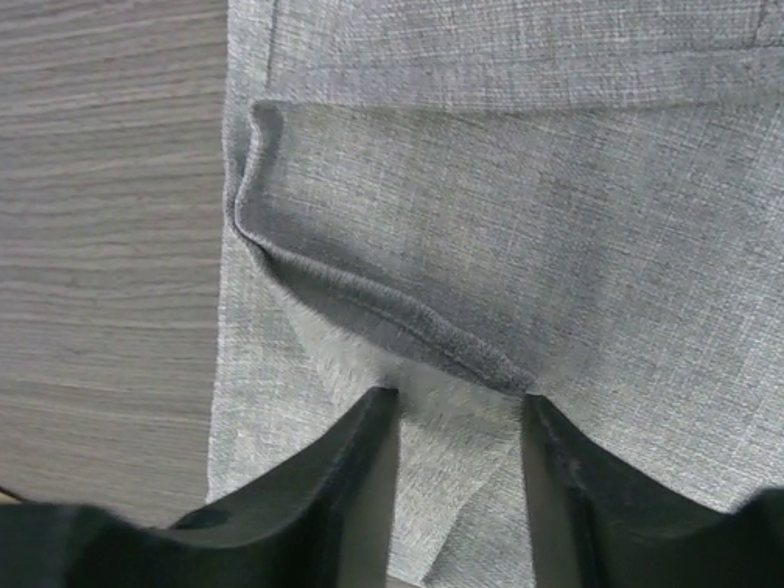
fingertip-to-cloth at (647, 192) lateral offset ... right 4.3 centimeters
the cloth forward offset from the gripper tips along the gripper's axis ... 2.9 centimeters
